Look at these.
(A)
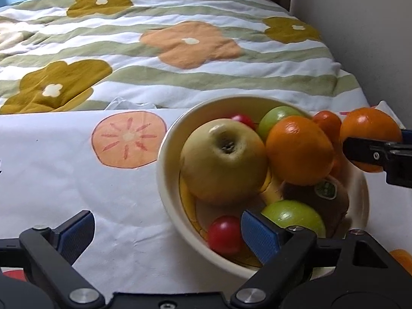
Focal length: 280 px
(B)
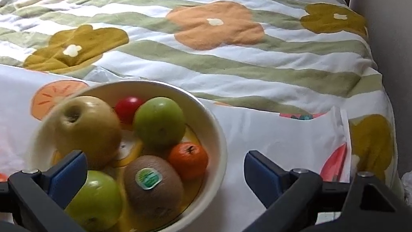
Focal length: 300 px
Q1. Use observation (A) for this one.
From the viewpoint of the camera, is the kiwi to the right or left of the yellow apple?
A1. right

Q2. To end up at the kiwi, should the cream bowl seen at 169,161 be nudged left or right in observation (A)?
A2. right

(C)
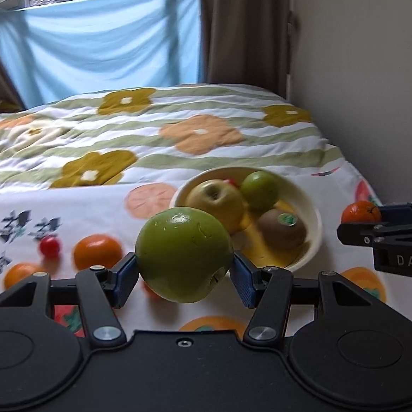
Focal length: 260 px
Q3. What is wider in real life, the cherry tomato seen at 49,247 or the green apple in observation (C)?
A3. green apple

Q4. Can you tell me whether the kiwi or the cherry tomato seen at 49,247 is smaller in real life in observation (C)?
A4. cherry tomato

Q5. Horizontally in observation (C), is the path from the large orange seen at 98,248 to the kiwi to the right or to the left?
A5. right

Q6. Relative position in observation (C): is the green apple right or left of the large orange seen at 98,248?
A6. right

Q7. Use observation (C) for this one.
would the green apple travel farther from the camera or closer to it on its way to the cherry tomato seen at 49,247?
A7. farther

